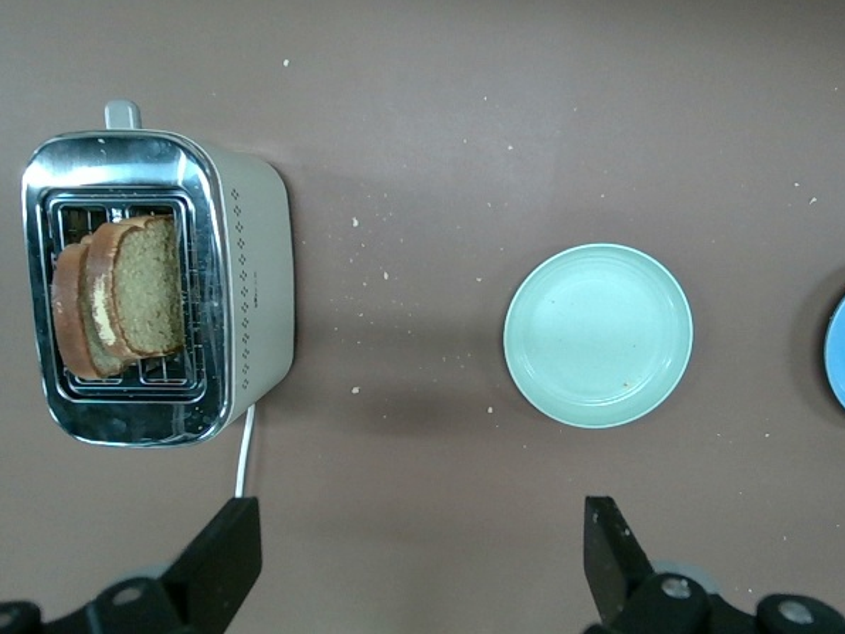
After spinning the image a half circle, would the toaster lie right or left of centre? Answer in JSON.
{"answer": "right"}

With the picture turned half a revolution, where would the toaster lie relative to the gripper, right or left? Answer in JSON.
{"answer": "right"}

